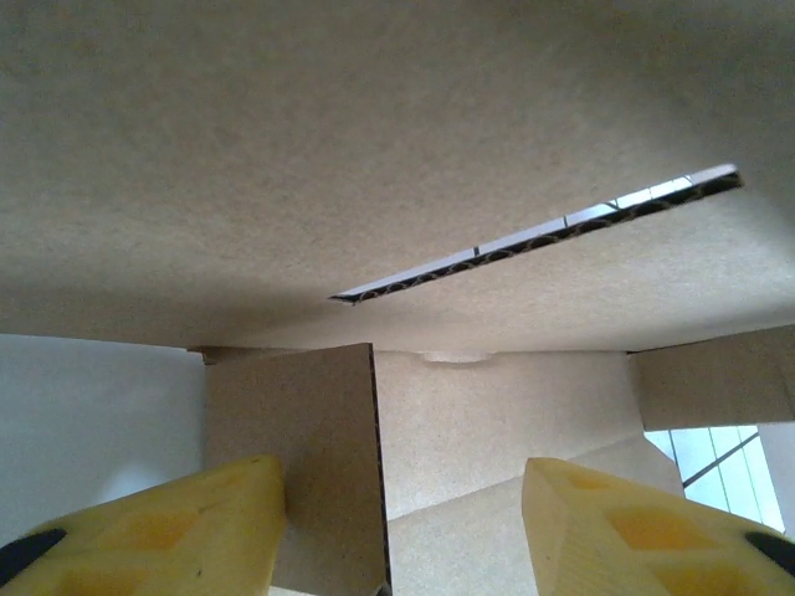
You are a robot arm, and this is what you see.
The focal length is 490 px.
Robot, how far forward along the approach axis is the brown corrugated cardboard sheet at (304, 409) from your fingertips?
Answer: 9 mm along the approach axis.
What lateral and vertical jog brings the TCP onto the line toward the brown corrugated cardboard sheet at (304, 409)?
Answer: Move 19 mm left and 10 mm up.
